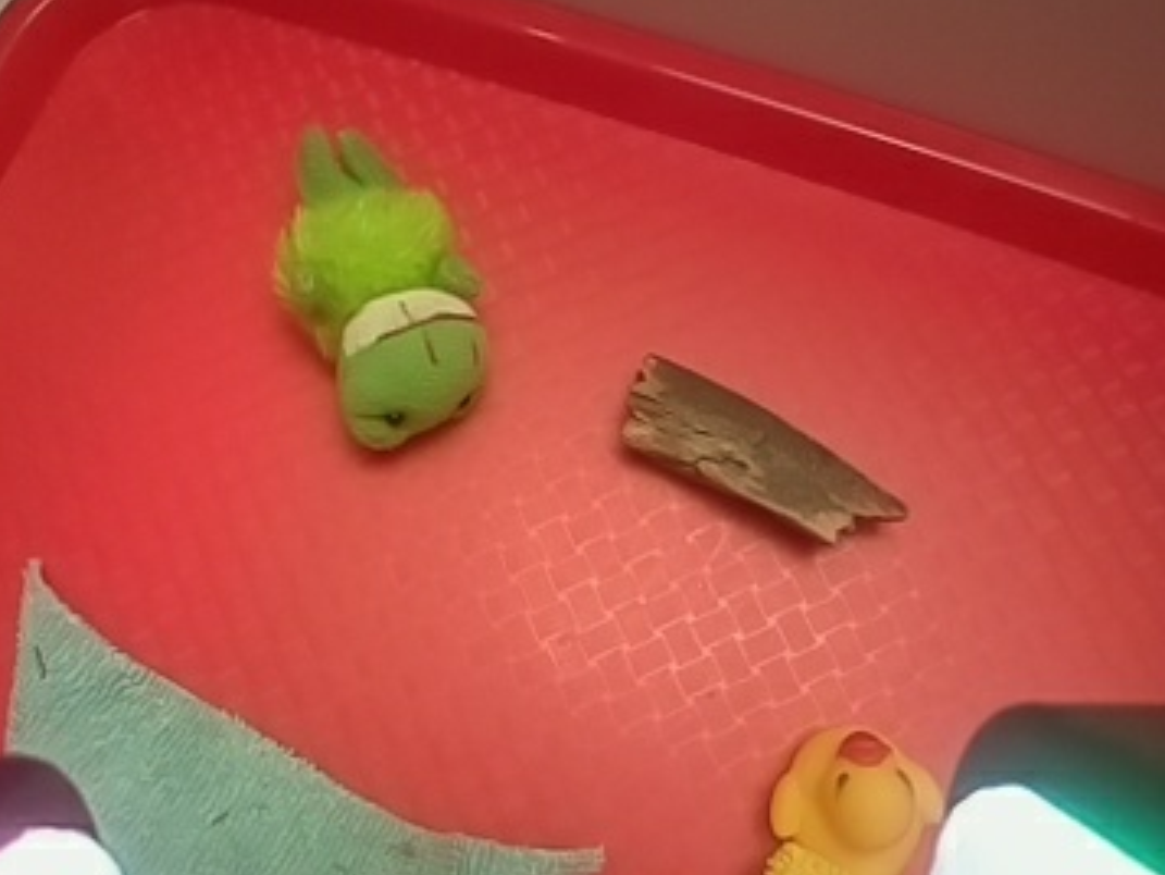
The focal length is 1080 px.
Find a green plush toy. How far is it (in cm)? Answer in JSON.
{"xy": [376, 275], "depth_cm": 24.2}
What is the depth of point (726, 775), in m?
0.236
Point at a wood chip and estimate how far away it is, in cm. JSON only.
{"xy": [686, 422], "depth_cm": 24.5}
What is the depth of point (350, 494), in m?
0.261
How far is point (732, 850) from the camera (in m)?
0.231
